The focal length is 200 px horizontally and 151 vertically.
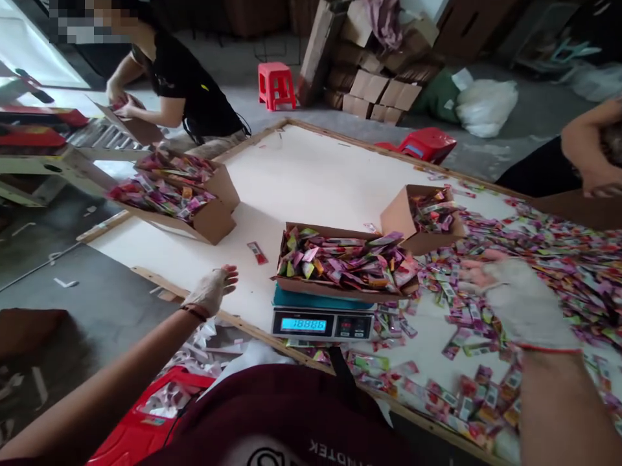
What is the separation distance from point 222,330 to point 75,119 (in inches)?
65.89

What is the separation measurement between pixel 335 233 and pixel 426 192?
476 mm

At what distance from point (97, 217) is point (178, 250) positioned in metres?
1.48

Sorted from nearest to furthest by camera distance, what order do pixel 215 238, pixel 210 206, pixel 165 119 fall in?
pixel 210 206
pixel 215 238
pixel 165 119

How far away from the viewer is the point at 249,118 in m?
2.10

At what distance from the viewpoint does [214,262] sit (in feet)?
2.16

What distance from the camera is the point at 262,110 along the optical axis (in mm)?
2279

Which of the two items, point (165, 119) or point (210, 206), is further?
point (165, 119)

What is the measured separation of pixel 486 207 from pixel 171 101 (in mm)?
1467

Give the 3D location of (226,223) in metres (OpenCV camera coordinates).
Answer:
(-0.291, -0.042, 0.698)

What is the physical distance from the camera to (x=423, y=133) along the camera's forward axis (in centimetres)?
145.9

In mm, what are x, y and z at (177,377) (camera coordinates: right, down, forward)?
(-652, 943, 982)

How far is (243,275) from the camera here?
2.178 feet

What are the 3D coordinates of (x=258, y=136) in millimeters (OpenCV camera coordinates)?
(-271, -662, 1060)

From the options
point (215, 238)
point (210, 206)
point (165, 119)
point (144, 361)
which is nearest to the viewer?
point (144, 361)

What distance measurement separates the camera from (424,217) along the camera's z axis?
649mm

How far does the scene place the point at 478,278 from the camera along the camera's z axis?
0.27 metres

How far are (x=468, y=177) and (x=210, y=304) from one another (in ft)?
4.27

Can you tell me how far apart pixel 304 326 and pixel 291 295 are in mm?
122

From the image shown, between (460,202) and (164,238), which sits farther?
(460,202)

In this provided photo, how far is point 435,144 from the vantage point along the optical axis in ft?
4.56

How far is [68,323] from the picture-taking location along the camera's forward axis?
1.22 m

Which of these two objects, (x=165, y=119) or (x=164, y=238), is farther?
(x=165, y=119)
